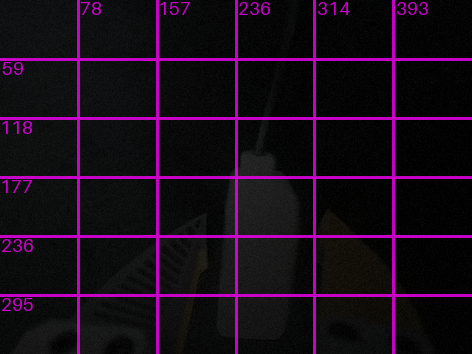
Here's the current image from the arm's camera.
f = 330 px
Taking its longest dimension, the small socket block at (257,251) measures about 68mm.
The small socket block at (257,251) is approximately 25mm in width.
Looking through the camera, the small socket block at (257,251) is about 113mm away.
